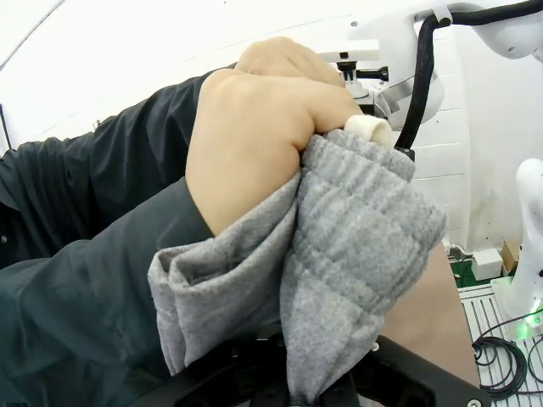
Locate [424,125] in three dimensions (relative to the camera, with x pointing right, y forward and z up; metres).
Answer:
(0.814, 1.442, 0.437)

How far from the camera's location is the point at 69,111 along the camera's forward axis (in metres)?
1.961

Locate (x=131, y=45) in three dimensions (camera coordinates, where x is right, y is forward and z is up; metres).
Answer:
(-0.887, 1.618, 1.033)

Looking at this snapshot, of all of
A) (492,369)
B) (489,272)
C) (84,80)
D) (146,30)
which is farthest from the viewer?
(84,80)

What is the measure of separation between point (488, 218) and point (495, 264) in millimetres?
371

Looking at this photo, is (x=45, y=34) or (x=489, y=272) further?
(x=45, y=34)

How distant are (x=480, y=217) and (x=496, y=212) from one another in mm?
115

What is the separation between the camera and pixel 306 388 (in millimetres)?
79

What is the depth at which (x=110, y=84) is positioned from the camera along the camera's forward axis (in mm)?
1778

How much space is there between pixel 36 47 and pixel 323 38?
2320 mm

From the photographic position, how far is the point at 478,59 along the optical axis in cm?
118.0

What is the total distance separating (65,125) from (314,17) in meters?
2.021

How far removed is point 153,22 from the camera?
152.2 centimetres

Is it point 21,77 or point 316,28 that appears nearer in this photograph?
point 316,28

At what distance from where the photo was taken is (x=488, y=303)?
0.656m

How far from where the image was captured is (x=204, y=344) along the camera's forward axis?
103 millimetres

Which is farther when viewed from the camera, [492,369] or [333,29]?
[333,29]

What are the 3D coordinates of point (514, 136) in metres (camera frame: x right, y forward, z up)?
(1.348, 1.277, 0.396)

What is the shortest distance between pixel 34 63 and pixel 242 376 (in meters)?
2.947

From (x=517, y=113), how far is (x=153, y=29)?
7.038ft

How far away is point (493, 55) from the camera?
3.720ft

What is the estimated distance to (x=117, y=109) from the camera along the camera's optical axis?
1.858 meters

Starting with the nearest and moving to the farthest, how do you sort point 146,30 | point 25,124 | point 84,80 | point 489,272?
point 489,272
point 146,30
point 84,80
point 25,124
